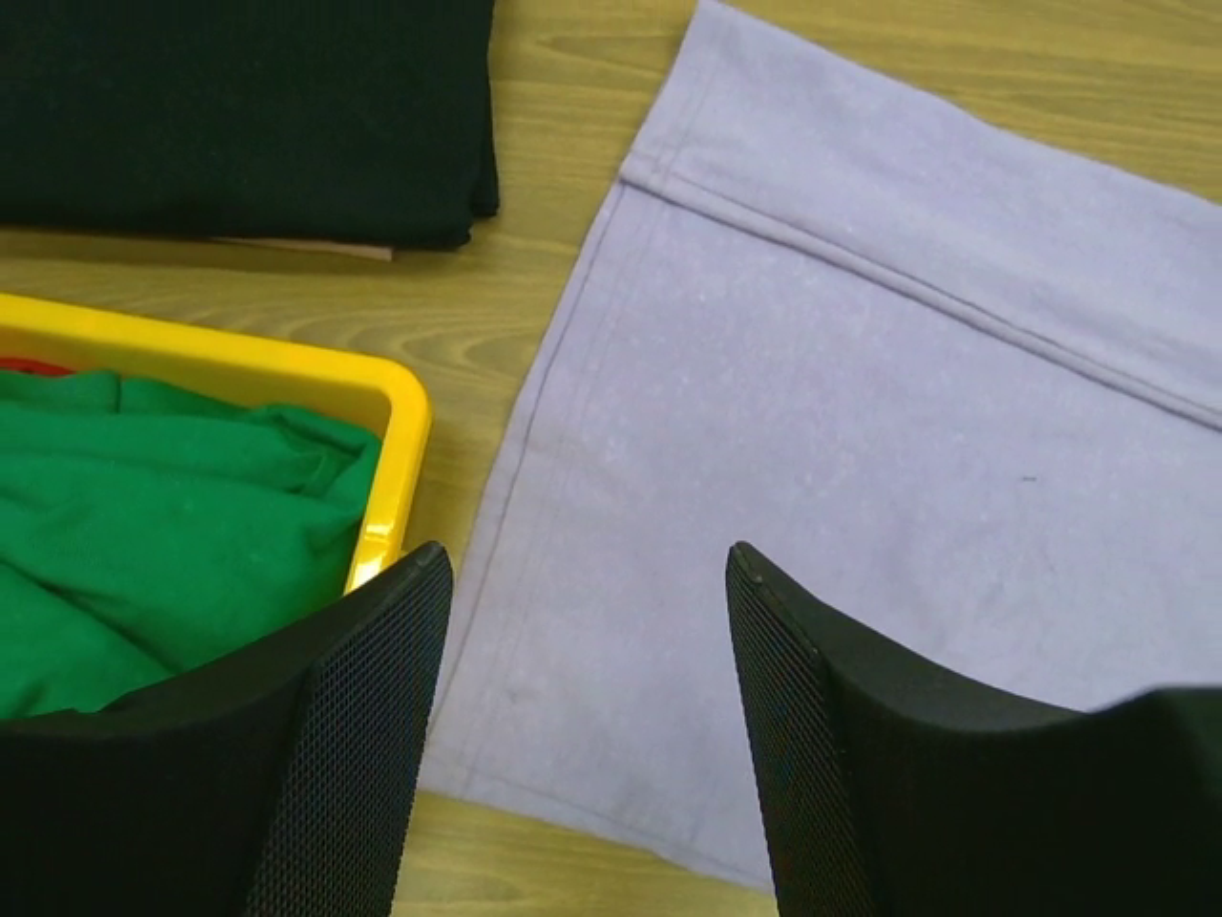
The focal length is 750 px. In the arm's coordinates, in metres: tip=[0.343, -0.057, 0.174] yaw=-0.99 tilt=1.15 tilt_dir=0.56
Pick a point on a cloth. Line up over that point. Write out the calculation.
Cloth: pixel (871, 335)
Where the gripper would land: (580, 622)
Offset right in the image ≈ 0.128 m
Offset up in the image ≈ 0.125 m
Image right, in the arm's axes = (cos(yaw), sin(yaw)) = (cos(-0.99), sin(-0.99)) = (0.549, -0.836)
Image up, in the arm's axes = (-sin(yaw), cos(yaw)) = (0.836, 0.549)
Move = offset right * image right + offset up * image up = 0.128 * (0.549, -0.836) + 0.125 * (0.836, 0.549) = (0.175, -0.038) m
Goal = tip + move = (0.343, -0.057) + (0.175, -0.038) = (0.518, -0.095) m
Distance to move = sqrt(0.175^2 + (-0.038)^2) = 0.179 m
Lined up before moving (within 0.02 m)? 0.179 >= 0.02, so no
